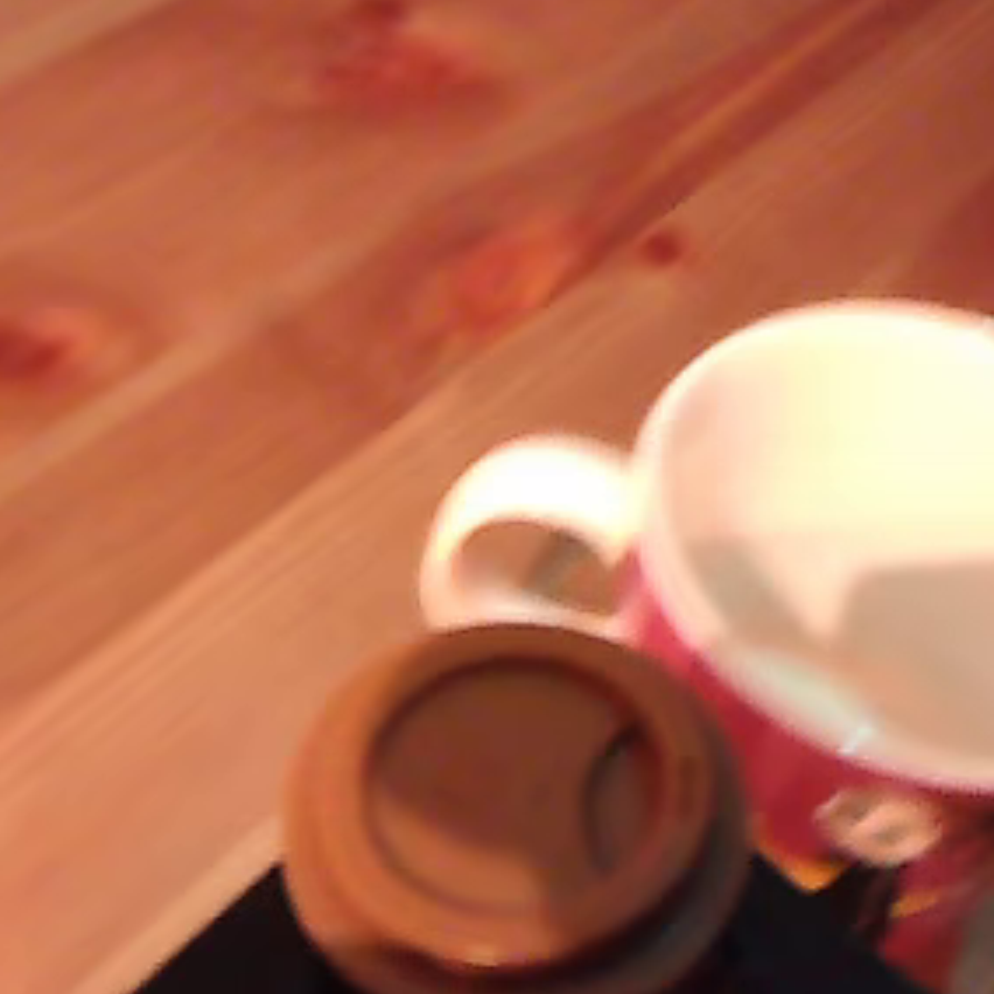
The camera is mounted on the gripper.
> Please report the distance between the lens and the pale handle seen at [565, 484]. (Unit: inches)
I'd say 9.1 in.
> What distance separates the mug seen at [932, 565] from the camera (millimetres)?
It's roughly 242 mm from the lens.
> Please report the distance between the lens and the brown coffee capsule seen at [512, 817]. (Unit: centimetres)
Approximately 10.2 cm.
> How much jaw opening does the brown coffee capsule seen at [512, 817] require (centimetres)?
About 2.9 cm, judging by the image.
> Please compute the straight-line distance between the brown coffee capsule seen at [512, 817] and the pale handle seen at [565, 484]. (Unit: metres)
They're about 0.131 m apart.
